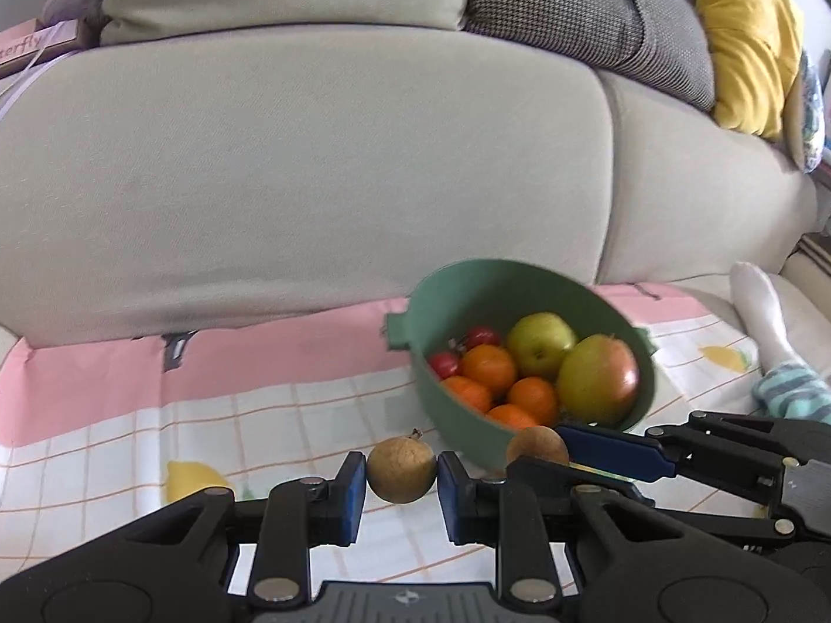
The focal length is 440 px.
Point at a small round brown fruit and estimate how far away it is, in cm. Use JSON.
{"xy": [402, 476], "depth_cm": 13.6}
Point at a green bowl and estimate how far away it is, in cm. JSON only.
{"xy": [440, 314], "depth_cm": 36.0}
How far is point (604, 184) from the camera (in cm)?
49.9
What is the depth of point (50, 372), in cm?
32.7
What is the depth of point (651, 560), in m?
0.060
